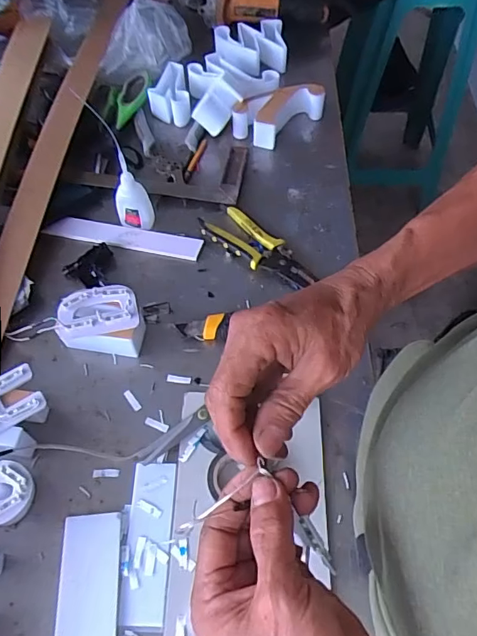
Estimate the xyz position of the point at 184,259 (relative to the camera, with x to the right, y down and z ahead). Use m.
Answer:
(-0.066, -0.072, 0.596)

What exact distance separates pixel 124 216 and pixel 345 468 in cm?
39.2

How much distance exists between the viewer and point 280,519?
0.855 ft

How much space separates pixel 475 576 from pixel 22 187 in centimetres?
60.7

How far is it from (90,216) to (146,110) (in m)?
0.205

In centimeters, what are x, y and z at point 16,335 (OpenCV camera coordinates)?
(-24.0, 1.9, 52.2)

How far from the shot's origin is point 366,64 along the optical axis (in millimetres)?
1275

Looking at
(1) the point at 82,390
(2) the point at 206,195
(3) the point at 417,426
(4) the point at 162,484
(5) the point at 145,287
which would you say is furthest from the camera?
(2) the point at 206,195

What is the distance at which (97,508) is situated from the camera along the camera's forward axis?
44.8 centimetres

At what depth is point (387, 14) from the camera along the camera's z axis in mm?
1156

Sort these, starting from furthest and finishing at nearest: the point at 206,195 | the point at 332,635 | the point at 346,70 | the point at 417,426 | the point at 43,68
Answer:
the point at 346,70 → the point at 43,68 → the point at 206,195 → the point at 417,426 → the point at 332,635

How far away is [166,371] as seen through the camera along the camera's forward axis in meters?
0.520

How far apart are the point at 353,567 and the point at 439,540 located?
0.206 meters

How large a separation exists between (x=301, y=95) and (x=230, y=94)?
10.4 cm

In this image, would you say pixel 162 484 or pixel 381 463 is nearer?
pixel 381 463

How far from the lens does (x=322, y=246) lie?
604mm

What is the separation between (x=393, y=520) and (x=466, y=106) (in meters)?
1.558

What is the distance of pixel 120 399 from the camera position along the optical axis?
0.506 m

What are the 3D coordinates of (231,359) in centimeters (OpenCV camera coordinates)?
(-0.4, 2.4, 27.7)

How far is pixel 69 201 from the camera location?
2.085ft

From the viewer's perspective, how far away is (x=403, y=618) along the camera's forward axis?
0.869ft

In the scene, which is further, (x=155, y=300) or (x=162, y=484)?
(x=155, y=300)

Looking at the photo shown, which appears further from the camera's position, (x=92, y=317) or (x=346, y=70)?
(x=346, y=70)
